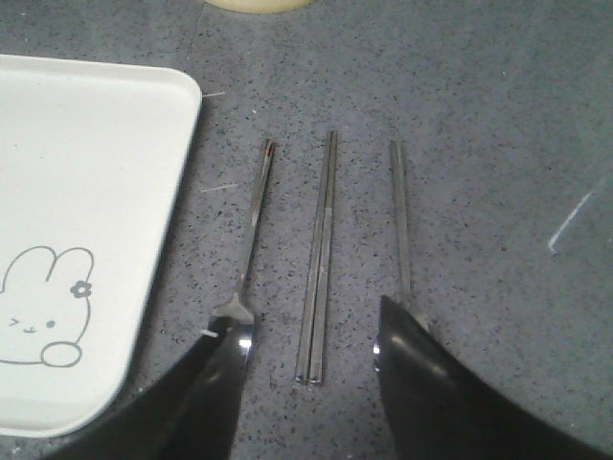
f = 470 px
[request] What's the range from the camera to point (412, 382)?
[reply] 8.9 cm
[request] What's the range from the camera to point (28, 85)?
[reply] 36.4 cm
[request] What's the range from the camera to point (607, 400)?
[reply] 24.9 cm
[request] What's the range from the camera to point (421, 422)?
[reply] 8.3 cm
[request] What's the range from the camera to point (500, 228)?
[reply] 31.0 cm
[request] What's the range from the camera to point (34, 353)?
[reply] 24.7 cm
